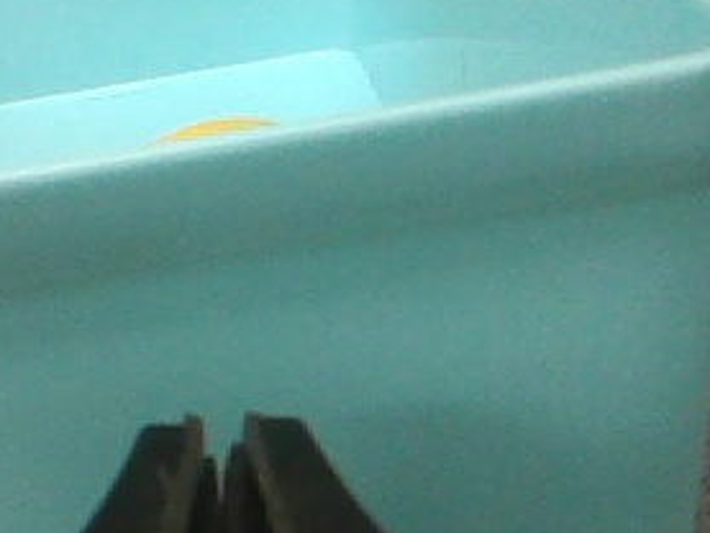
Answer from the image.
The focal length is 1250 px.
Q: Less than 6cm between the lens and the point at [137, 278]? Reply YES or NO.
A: NO
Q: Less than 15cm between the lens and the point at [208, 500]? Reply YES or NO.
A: YES
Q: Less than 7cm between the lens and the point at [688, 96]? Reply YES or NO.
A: NO
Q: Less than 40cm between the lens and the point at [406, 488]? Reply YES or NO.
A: YES
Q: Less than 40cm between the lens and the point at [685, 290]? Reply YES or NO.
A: YES
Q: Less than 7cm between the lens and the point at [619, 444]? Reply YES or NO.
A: NO
